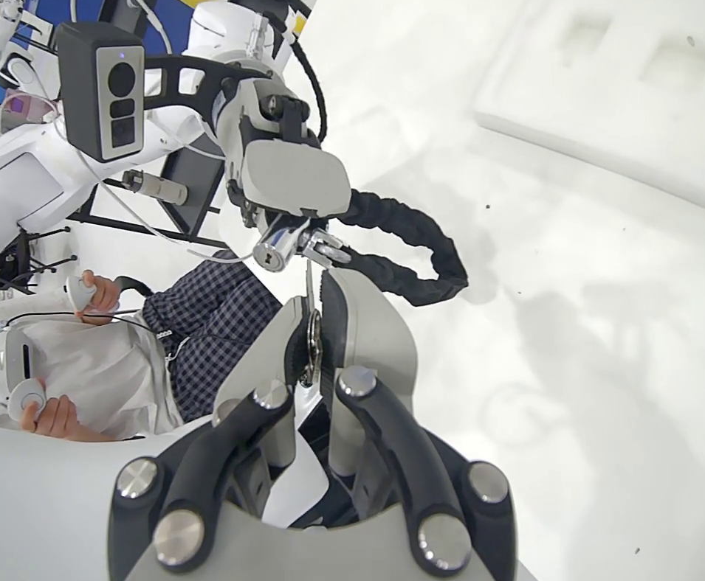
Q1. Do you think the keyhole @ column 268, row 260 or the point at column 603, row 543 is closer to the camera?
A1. keyhole @ column 268, row 260

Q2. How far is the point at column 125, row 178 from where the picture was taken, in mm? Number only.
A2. 1069

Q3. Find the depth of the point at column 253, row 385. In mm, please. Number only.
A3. 90

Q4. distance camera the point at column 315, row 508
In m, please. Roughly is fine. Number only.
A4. 0.47

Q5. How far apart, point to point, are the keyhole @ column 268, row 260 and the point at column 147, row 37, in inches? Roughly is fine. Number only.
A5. 83

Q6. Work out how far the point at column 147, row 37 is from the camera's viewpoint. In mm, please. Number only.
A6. 1600

